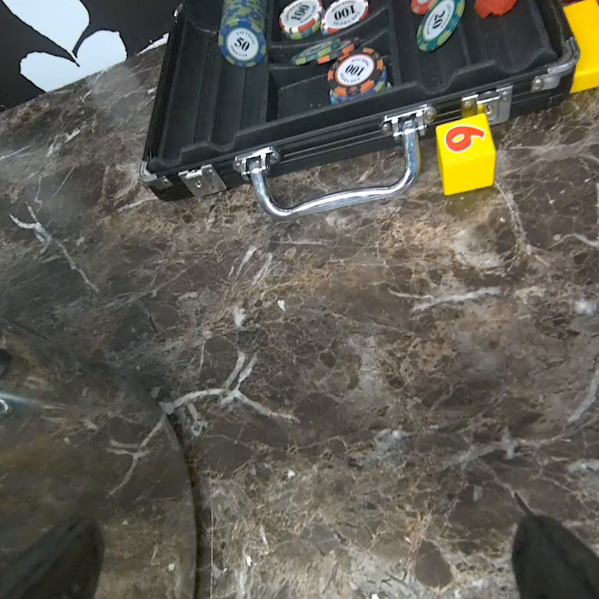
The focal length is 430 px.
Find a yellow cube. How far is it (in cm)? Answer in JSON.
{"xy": [465, 152], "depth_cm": 23.1}
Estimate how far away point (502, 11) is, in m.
0.273
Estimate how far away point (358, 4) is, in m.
0.332
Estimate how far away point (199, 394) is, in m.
0.257
